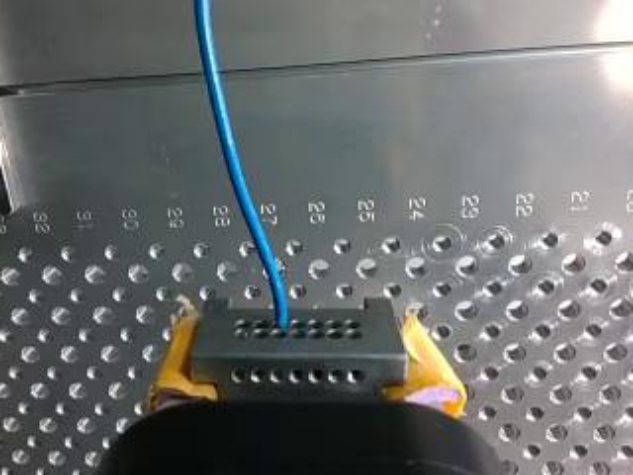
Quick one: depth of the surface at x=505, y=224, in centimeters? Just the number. 23.8
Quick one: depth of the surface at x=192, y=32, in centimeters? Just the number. 22.3
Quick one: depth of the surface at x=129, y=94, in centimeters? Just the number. 23.2
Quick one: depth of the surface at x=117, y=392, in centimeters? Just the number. 28.1
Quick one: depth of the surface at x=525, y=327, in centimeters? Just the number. 25.2
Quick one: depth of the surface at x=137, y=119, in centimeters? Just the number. 23.5
